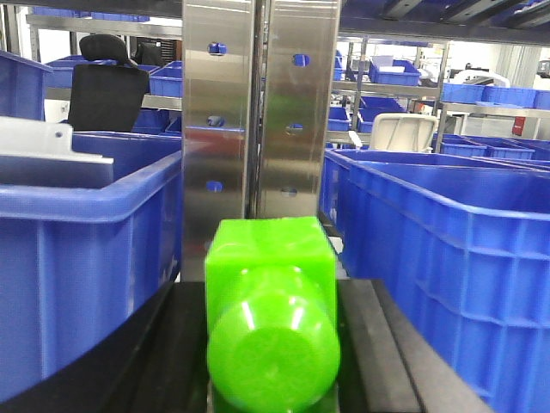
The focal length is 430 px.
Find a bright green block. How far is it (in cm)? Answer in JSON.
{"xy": [273, 348], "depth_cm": 8.3}
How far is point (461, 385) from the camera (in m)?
0.074
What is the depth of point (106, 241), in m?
0.244
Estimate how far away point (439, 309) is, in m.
0.333
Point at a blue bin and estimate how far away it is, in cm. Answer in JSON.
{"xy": [87, 254], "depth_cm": 23.9}
